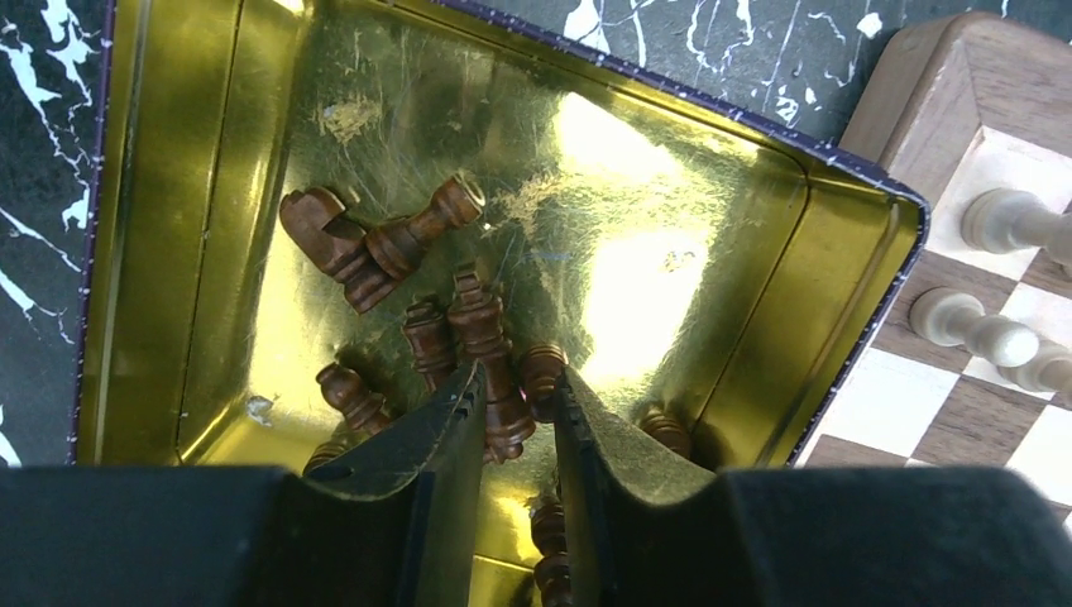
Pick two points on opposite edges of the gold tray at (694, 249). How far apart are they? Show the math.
True size ≈ 17.6 cm
Edges: (99, 227), (914, 251)
Size in pixels = sqrt((914 - 99)^2 + (251 - 227)^2) = 815 px
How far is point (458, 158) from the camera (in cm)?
15.7
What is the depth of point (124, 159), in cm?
11.5
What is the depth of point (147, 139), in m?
0.121
